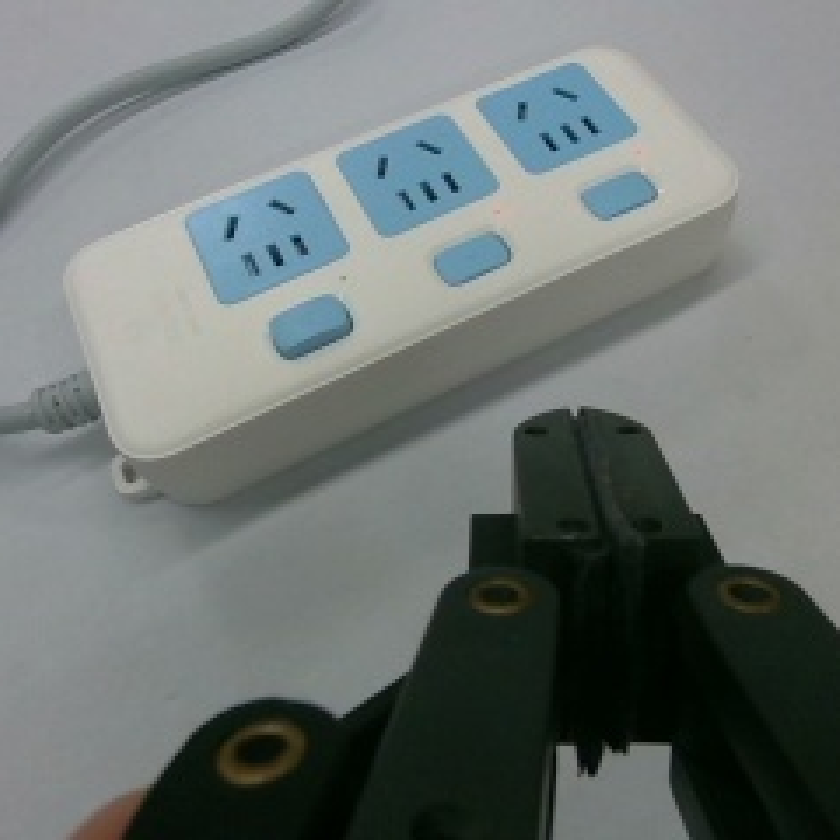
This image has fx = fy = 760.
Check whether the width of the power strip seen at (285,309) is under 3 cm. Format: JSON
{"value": false}
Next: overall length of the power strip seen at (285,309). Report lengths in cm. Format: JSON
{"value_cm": 16.5}
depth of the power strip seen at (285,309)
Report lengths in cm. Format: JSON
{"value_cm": 18.0}
